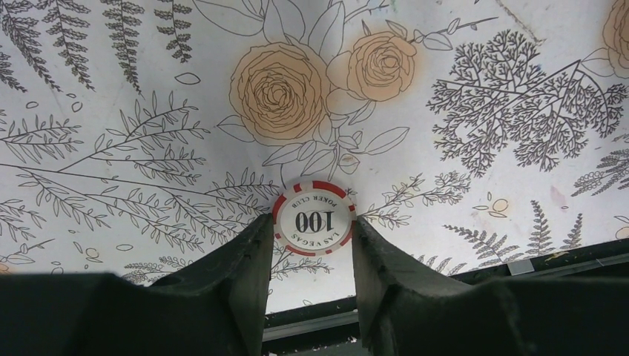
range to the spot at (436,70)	126 mm
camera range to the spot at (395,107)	131 mm
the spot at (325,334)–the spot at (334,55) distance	155 mm
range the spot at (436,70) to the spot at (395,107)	21 mm
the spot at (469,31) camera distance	120 mm
